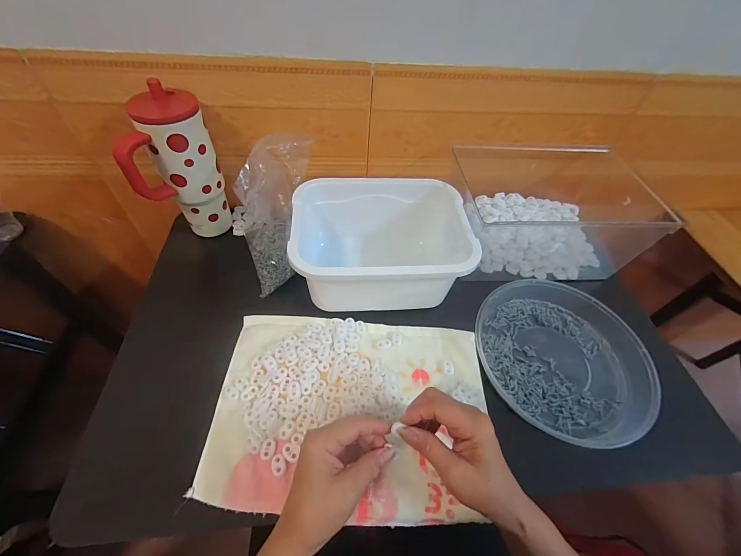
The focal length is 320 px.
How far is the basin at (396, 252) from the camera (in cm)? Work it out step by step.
Opposite edges: (286, 246), (481, 246)
Actual size ≈ 30.0 cm
Size in pixels = 481 − 286 = 195 px
Distance from the camera = focal length × actual size ÷ size in pixels = 320 × 30.0 ÷ 195 = 49.2 cm
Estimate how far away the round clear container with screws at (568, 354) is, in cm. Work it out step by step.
Opposite edges: (485, 297), (650, 429)
Actual size ≈ 29.6 cm
Size in pixels = √((650 − 485)² + (429 − 297)²) = 211 px
Distance from the camera = focal length × actual size ÷ size in pixels = 320 × 29.6 ÷ 211 = 44.9 cm
